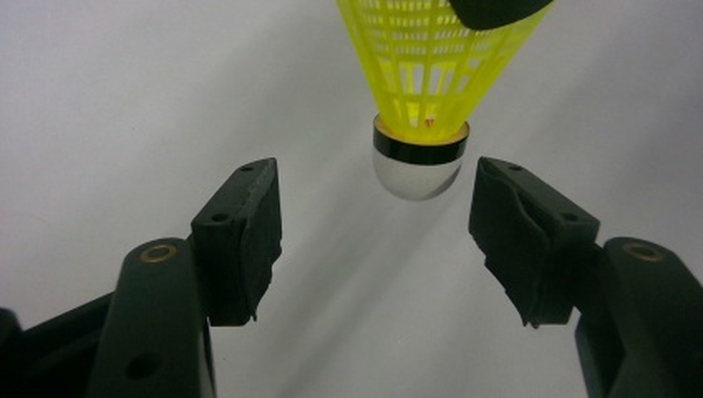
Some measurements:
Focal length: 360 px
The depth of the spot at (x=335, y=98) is 17.2 cm.
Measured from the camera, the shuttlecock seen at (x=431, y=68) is 7.6 cm away.
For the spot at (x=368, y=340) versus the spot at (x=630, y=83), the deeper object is the spot at (x=630, y=83).
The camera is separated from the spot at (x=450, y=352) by 15.3 cm.
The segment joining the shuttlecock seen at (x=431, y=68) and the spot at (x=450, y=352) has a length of 12.4 cm.
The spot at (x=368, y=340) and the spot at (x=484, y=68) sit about 11.7 cm from each other.
